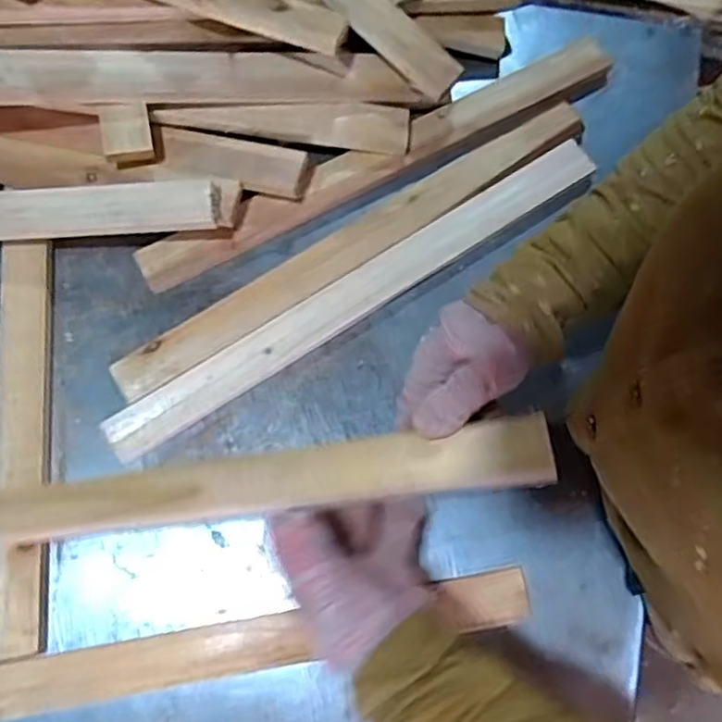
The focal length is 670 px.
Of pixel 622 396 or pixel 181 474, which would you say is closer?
pixel 622 396

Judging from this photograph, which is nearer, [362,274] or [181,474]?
[181,474]

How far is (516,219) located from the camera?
615 mm

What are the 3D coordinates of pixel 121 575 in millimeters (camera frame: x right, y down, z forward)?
(-193, 173, 545)

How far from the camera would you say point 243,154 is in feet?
1.956

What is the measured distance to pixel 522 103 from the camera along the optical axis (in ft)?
2.108

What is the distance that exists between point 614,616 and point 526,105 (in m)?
0.461

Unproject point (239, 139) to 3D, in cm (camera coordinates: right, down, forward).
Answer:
(-10.9, -19.9, 60.4)

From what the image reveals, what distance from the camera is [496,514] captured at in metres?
0.559

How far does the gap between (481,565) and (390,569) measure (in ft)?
0.433

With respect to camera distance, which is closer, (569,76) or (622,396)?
(622,396)

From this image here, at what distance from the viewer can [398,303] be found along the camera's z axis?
60.3 cm

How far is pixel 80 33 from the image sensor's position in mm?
567

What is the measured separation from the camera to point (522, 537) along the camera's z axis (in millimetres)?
555

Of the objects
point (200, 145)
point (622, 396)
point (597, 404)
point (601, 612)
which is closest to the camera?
point (622, 396)

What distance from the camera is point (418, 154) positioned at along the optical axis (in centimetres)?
62.7

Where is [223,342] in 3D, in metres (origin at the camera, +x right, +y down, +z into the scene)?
(-0.118, -0.016, 0.580)

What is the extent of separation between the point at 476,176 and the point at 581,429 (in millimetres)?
319

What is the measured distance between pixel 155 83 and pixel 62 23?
0.089 meters

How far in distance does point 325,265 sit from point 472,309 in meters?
0.201

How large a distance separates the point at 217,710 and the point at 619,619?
0.325 metres

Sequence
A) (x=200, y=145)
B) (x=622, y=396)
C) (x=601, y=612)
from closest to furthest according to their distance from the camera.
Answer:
(x=622, y=396), (x=601, y=612), (x=200, y=145)

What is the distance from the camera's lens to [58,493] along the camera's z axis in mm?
505
